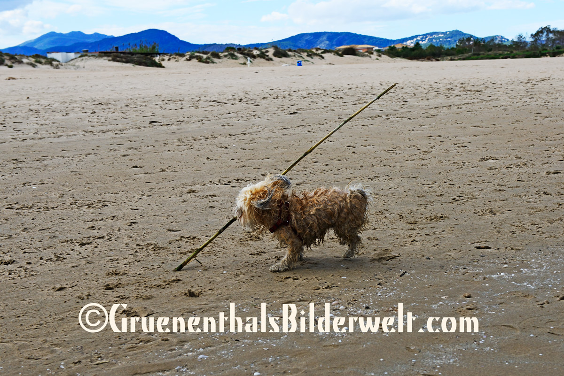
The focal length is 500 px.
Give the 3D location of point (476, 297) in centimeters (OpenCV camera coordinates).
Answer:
(138, 78, 354)

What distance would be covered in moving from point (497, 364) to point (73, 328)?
266 centimetres

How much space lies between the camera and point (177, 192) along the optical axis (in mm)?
6324

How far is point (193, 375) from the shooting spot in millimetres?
2803

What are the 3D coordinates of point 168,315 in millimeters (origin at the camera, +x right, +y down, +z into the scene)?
(-790, 886, 3463)

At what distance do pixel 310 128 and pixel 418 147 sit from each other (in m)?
2.17

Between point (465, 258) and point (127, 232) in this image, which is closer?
point (465, 258)

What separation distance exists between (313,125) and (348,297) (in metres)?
6.18

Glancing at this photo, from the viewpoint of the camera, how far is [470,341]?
302 centimetres

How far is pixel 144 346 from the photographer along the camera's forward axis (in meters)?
3.10

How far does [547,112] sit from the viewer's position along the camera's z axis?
9664 millimetres

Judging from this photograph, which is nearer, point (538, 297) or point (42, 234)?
point (538, 297)

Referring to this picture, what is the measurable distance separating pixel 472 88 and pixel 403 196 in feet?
24.1

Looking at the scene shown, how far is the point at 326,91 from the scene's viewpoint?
12.5 metres

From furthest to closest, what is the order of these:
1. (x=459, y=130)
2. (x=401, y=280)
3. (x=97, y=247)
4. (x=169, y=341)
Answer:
(x=459, y=130)
(x=97, y=247)
(x=401, y=280)
(x=169, y=341)

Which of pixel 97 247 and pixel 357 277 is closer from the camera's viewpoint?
pixel 357 277

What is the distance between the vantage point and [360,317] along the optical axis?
3.34 metres

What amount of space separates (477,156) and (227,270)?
189 inches

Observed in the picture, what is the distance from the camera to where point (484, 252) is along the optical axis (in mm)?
4332

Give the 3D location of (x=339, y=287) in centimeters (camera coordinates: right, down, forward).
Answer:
(43, 75, 380)

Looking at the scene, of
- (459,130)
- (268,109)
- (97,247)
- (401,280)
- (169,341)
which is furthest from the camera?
(268,109)

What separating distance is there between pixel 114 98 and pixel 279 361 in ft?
34.9

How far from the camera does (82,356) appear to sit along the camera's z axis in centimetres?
302
